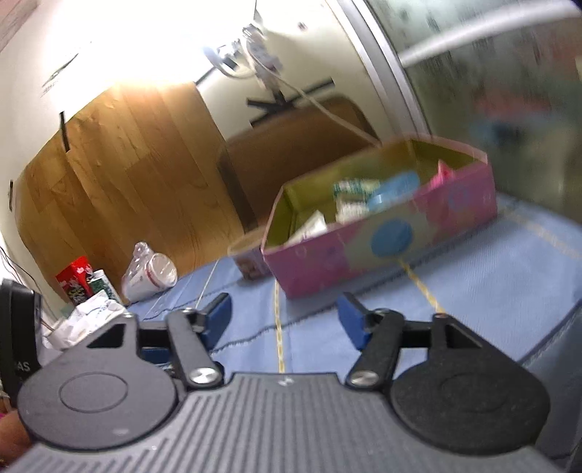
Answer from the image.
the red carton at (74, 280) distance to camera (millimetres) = 510
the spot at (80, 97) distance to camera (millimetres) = 480
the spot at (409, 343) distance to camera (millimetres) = 81
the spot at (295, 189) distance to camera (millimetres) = 538
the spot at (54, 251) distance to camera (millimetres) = 586
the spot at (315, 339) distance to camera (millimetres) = 238
